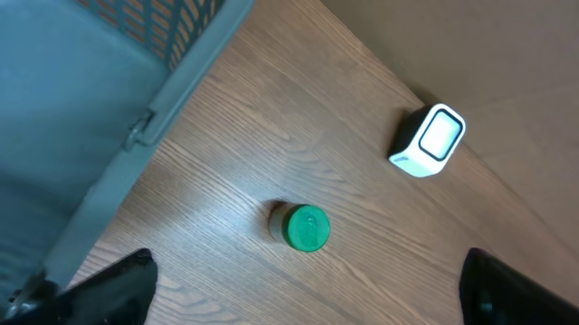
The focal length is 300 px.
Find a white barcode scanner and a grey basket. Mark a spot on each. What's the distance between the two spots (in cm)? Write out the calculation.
White barcode scanner: pixel (432, 127), depth ≈ 52.9 cm
Grey basket: pixel (107, 60), depth ≈ 40.3 cm
Difference across the image ≈ 51.7 cm
Depth difference = 52.9 - 40.3 = 12.6 cm
Straight-line distance = √(difference across the image² + depth difference²) = √(51.7² + 12.6²) = 53.2 cm
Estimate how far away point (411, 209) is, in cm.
59.3
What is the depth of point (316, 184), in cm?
51.6
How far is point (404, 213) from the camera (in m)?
0.59
